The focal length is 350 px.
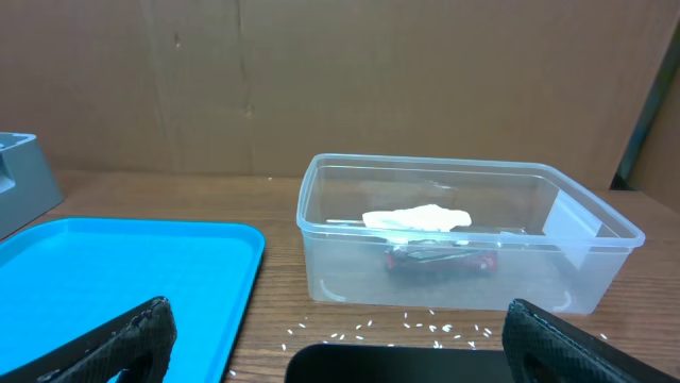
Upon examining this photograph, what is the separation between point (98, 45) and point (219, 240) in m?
0.38

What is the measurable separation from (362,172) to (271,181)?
0.22 m

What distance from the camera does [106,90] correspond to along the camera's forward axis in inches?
22.58

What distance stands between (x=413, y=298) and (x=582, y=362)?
0.946ft

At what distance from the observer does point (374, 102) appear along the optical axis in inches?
22.73

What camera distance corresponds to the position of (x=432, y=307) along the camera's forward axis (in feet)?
1.16

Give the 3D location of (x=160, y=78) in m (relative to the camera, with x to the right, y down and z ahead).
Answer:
(-0.289, -0.184, 0.562)

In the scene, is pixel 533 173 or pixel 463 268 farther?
pixel 533 173

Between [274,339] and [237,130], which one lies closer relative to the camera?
[274,339]

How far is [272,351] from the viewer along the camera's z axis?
0.30 metres

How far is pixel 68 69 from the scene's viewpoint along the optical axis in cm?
55.9

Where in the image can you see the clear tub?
(468, 245)

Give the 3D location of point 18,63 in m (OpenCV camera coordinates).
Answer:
(-0.518, -0.206, 0.556)

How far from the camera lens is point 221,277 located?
38.7 centimetres

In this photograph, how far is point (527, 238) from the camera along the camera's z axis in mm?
297

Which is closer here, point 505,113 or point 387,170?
point 387,170

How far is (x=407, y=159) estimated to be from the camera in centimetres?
46.1

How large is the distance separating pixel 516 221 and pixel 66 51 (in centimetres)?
73.9
